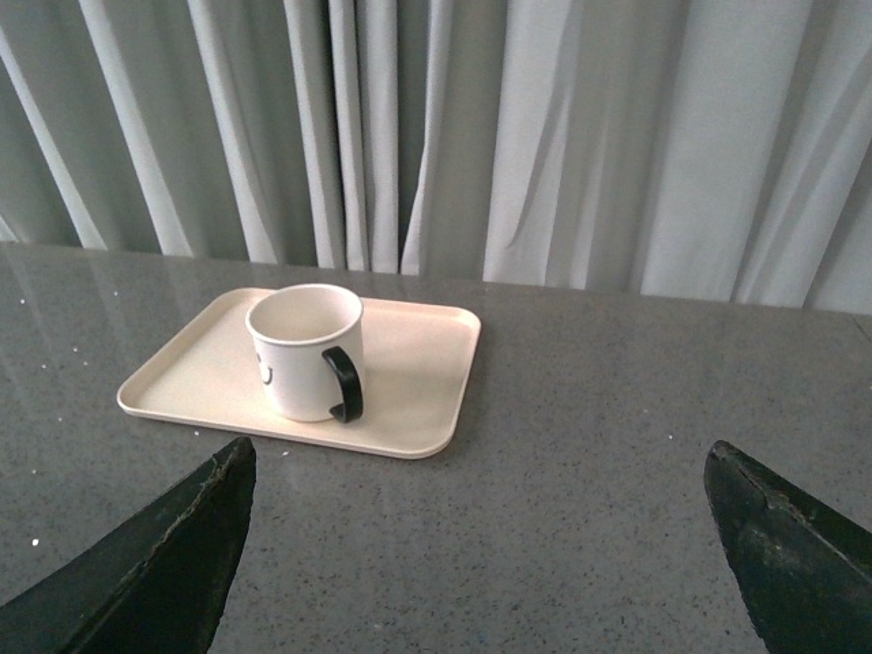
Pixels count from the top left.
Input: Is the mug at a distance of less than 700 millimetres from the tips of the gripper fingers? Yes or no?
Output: yes
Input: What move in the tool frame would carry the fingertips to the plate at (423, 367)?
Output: left by 22 millimetres, down by 224 millimetres, forward by 367 millimetres
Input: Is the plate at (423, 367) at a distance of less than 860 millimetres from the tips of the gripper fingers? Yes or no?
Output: yes
